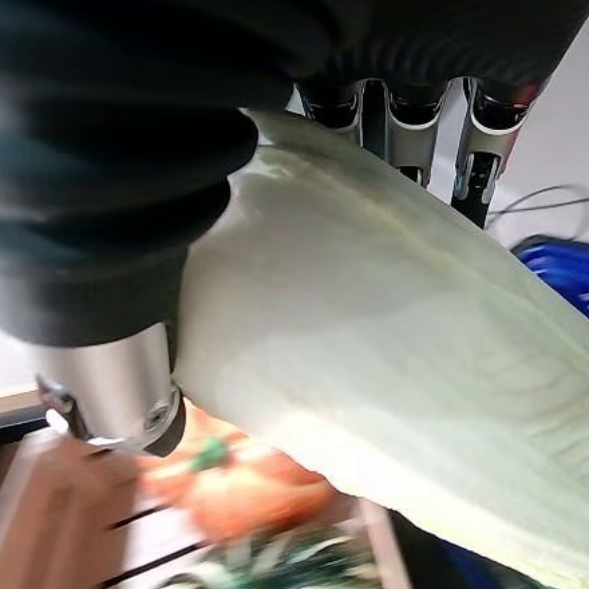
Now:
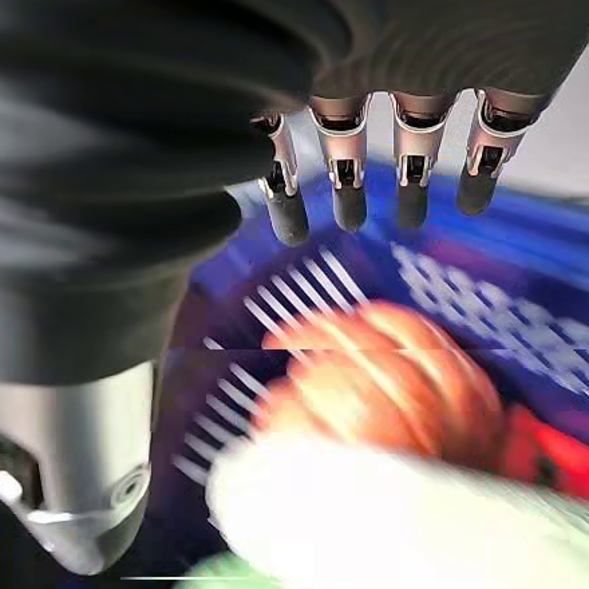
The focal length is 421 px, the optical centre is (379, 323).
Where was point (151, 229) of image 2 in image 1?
on the gripper
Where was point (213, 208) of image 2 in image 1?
on the gripper
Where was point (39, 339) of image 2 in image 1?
on the gripper
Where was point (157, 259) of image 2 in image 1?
on the gripper
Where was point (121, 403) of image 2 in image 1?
on the gripper
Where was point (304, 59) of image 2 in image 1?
on the gripper
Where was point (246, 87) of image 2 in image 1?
on the gripper
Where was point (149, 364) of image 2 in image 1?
on the gripper
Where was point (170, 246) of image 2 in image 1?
on the gripper
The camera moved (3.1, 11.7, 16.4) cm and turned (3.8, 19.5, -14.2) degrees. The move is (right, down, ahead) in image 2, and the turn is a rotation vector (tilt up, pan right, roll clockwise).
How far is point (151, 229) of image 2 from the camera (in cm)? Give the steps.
Same point in image 1: it moves with the camera, so can't triangulate
Depth by eye ≈ 6.1 cm
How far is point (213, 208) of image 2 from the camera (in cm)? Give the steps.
Same point in image 1: it moves with the camera, so can't triangulate
Depth by eye ≈ 6.8 cm
